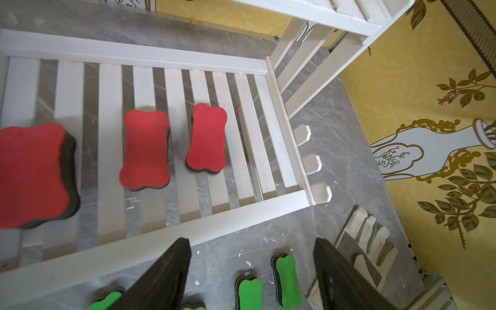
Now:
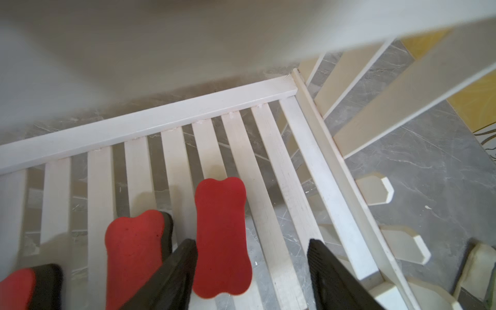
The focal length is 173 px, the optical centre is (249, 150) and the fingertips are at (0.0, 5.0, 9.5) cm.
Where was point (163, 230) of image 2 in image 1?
[167, 125]
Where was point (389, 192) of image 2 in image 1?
[308, 133]
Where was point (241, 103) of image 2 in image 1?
[228, 67]
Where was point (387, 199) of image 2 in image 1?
[307, 137]
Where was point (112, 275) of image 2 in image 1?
[129, 142]
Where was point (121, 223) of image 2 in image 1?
[137, 113]
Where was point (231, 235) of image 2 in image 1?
[215, 139]
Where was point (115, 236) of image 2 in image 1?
[132, 120]
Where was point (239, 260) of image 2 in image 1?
[218, 153]
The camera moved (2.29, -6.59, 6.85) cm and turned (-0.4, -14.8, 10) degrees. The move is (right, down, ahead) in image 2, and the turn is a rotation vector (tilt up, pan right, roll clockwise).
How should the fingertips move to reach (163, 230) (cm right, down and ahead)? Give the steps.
In image 1: (167, 125)
Lens distortion: small
Corrected for the turn = (167, 125) rotated by (0.4, 14.8, -10) degrees = (214, 136)
Shift in y = 136 - 230 = -94 px
Pixels from centre = 136 - 150 = -14 px
Depth = (focal length * move down - pixels from centre * move ahead) / shift = (173 * (-6.59) - (-14) * 6.85) / (-94) = (-1140.07 - (-95.9)) / (-94) = -1044.17 / (-94) = 11.1 cm
Right of the camera: about -5.5 cm
Down from the camera: about 4.8 cm
Offset = (right, down, depth) - fingertips = (-5.5, 4.8, 11.1) - (0.0, 5.0, 9.5) = (-5.5, -0.2, 1.6) cm
Between the fingers? no
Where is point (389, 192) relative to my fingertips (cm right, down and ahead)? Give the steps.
In image 1: (308, 133)
Lens distortion: small
Corrected for the turn = (308, 133) rotated by (0.4, 14.8, -10) degrees = (359, 114)
Shift in y = 114 - 192 = -78 px
Pixels from centre = 114 - 150 = -36 px
Depth = (focal length * move down - pixels from centre * move ahead) / shift = (173 * (-6.59) - (-36) * 6.85) / (-78) = (-1140.07 - (-246.6)) / (-78) = -893.47 / (-78) = 11.5 cm
Right of the camera: about 9.4 cm
Down from the camera: about 2.6 cm
Offset = (right, down, depth) - fingertips = (9.4, 2.6, 11.5) - (0.0, 5.0, 9.5) = (9.4, -2.4, 2.0) cm
Between the fingers? no
